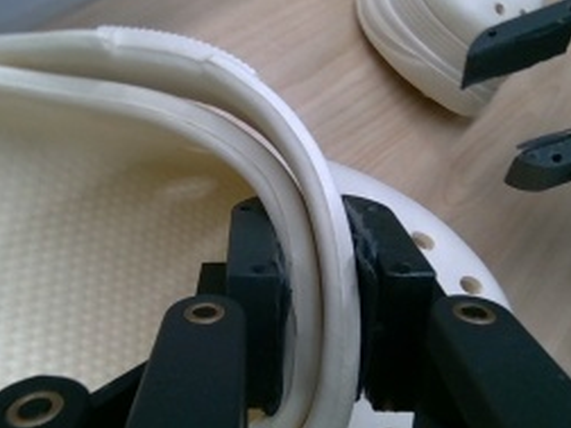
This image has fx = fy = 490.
[INFO] viewer distance to the point at x=263, y=214 (millimetres): 100
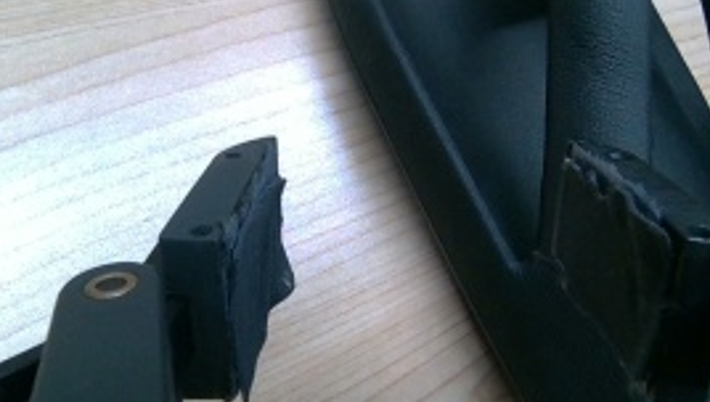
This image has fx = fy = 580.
[INFO] viewer distance to the point at x=401, y=387 (millimetres): 153
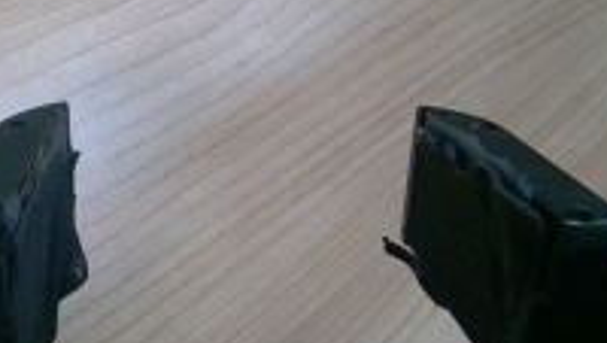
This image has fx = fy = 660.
[INFO] viewer distance to the point at x=511, y=86 (millimetres): 241
